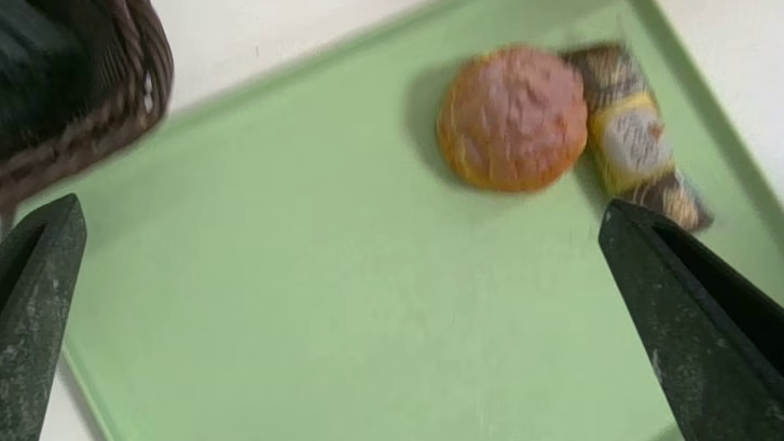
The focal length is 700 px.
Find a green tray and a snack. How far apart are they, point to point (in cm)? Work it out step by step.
Green tray: at (354, 352), depth ~ 34.3 cm
Snack: at (512, 116), depth ~ 32.2 cm
Difference across the image ~ 13.3 cm
Depth difference = 34.3 - 32.2 = 2.1 cm
Distance = sqrt(difference across the image**2 + depth difference**2) = sqrt(13.3**2 + 2.1**2) = 13.5 cm
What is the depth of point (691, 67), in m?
0.402
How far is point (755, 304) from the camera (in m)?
0.092
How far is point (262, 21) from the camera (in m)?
0.372
